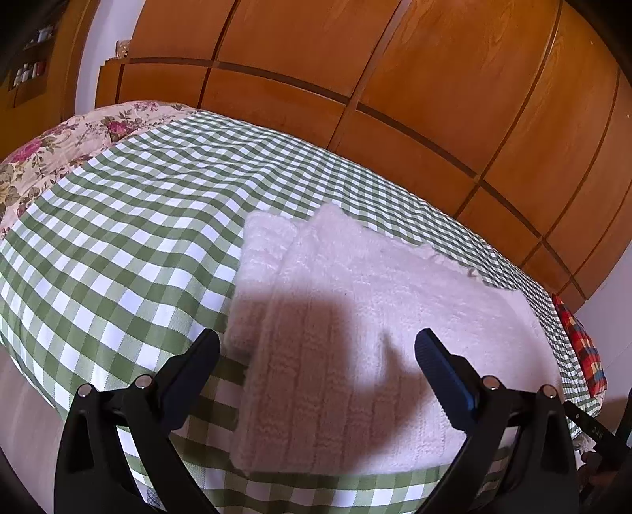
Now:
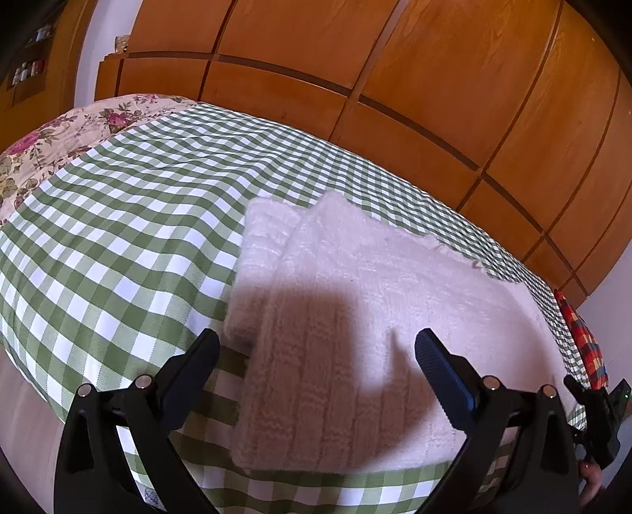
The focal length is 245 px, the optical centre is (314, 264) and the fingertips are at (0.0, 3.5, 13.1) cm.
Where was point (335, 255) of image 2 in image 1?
[330, 268]
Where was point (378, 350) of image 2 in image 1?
[370, 361]
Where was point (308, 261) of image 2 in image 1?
[303, 276]
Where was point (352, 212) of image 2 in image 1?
[349, 224]
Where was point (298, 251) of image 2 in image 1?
[295, 266]
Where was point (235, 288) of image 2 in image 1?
[234, 302]
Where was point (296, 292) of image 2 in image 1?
[292, 307]
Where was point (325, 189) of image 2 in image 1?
[323, 200]
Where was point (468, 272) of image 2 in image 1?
[463, 281]
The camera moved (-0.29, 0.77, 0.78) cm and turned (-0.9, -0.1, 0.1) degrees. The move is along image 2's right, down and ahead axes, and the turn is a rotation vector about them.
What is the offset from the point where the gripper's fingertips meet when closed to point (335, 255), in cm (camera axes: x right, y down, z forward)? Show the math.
In image 1: (330, 268)
Lens distortion: small
With the camera's turn undone = (330, 268) rotated by (0.9, 0.1, -0.1) degrees = (330, 264)
Parallax in y = 264 - 255 = 9 px, too small to triangulate
Estimated depth: about 18.8 cm
Right of the camera = (x - centre x) * depth / focal length = (335 - 314) * 18.8 / 245 = 1.6 cm
Down from the camera = (y - centre y) * depth / focal length = (255 - 264) * 18.8 / 245 = -0.7 cm
From the fingertips = (right, down, depth) - fingertips = (1.6, -0.7, 18.8) - (0.0, 3.5, 13.1) = (1.6, -4.2, 5.7) cm
Would closing now pinch that exact spot? no
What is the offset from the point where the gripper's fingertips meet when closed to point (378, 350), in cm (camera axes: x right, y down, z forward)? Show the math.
In image 1: (370, 361)
Lens distortion: small
With the camera's turn undone = (370, 361) rotated by (0.9, 0.1, -0.1) degrees = (370, 357)
Parallax in x = 370 - 378 = -8 px, too small to triangulate
Estimated depth: about 14.0 cm
Right of the camera: about 3.9 cm
Down from the camera: about 5.3 cm
From the fingertips = (right, down, depth) - fingertips = (3.9, 5.3, 14.0) - (0.0, 3.5, 13.1) = (3.9, 1.8, 0.9) cm
Would closing now pinch that exact spot? no
